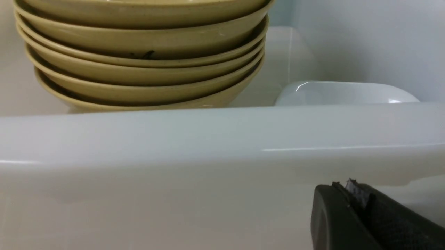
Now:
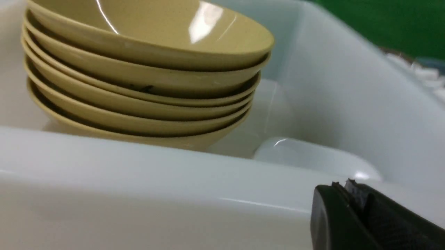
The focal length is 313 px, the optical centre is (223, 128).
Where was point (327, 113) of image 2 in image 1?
[350, 47]
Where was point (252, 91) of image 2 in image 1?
[262, 37]
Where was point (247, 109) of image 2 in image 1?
[261, 58]
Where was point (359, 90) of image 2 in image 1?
[382, 13]
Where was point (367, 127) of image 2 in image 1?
[396, 52]
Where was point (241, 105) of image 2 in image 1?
[252, 55]
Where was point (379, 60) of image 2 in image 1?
out of view
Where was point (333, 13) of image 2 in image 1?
out of view
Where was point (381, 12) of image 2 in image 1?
out of view
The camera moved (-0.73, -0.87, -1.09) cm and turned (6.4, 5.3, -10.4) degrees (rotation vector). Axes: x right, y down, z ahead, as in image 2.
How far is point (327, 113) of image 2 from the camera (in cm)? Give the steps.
Match in image 1: (350, 47)
Lens distortion: small
Without the rotation = (350, 47) rotated by (-6.4, -5.3, 10.4) degrees = (324, 106)
Disparity in y = 106 - 113 = -7 px, too small to triangulate
Estimated depth: about 42.6 cm
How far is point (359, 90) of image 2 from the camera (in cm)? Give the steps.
Match in image 1: (382, 13)
Lens distortion: small
Without the rotation = (382, 13) rotated by (-6.4, -5.3, 10.4) degrees = (357, 81)
Disparity in y = 81 - 90 = -9 px, too small to triangulate
Estimated depth: about 36.6 cm
